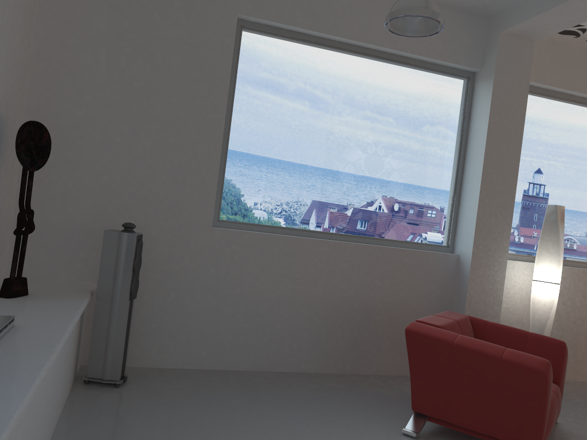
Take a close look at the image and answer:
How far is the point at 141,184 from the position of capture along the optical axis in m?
4.09

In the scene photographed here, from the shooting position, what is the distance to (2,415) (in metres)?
1.58

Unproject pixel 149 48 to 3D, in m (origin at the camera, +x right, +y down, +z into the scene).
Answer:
(-1.15, -1.37, 4.07)

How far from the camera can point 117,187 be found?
4.04 metres

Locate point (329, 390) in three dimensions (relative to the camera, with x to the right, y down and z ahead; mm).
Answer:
(292, 1391, 4146)

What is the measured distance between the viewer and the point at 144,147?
13.4 feet

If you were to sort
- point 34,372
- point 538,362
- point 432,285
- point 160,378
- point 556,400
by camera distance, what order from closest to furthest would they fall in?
point 34,372 < point 538,362 < point 556,400 < point 160,378 < point 432,285

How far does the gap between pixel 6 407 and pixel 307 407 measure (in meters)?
2.44

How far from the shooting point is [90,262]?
13.2ft

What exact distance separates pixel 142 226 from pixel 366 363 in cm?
237

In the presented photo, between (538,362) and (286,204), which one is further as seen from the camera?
(286,204)

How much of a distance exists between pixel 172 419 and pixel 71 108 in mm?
2434

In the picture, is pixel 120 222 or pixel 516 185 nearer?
pixel 120 222

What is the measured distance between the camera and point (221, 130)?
4.25 metres

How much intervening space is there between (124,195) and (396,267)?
2.50m

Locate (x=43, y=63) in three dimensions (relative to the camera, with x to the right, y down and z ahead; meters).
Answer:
(-1.90, -1.19, 3.86)

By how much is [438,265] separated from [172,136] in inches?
107

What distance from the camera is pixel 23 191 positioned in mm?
3219

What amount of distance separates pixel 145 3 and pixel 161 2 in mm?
130

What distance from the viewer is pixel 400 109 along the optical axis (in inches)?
191

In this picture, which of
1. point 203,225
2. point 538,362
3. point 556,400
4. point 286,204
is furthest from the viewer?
point 286,204

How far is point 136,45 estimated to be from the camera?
4040 mm

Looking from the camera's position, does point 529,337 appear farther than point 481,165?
No
